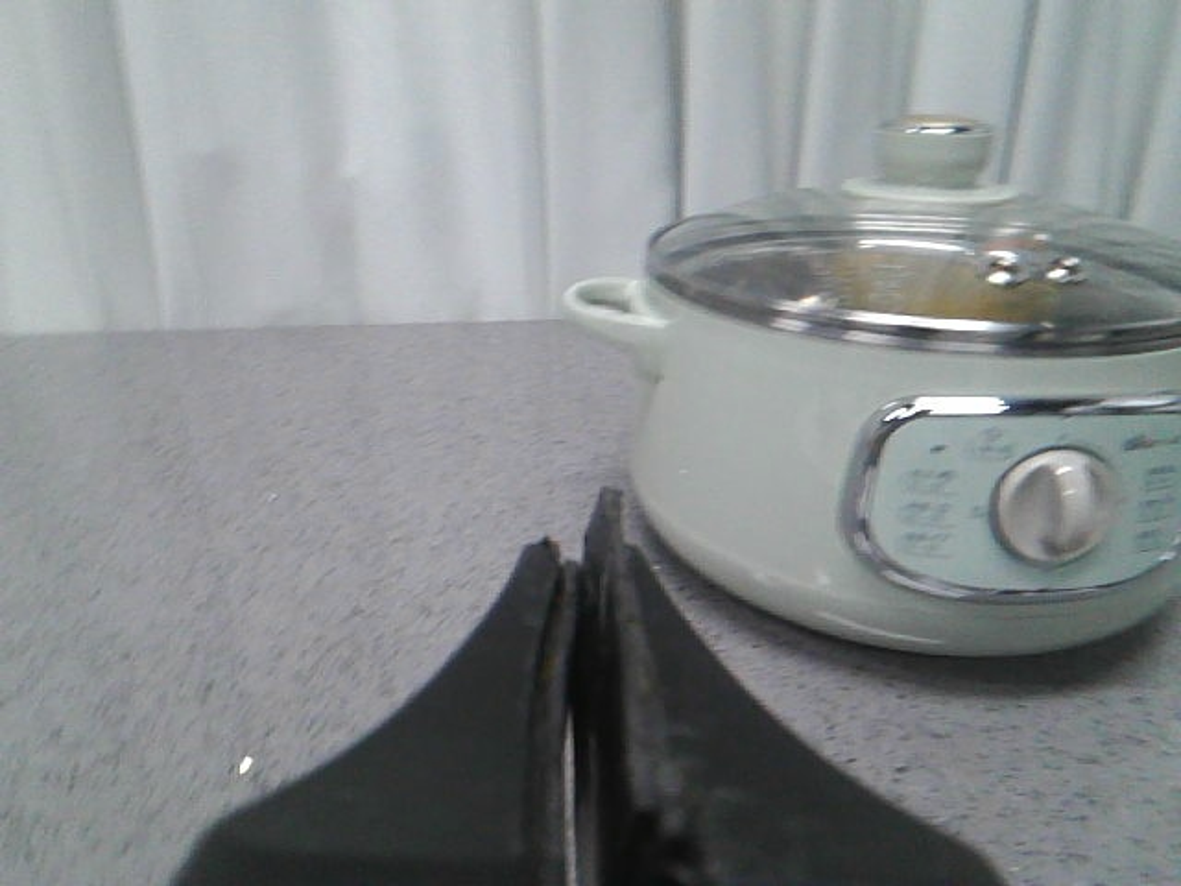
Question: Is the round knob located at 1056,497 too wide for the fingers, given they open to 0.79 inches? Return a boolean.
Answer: true

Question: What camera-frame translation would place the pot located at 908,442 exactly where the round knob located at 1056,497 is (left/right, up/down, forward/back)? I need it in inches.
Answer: 1.7 right; 0.7 down; 0.4 back

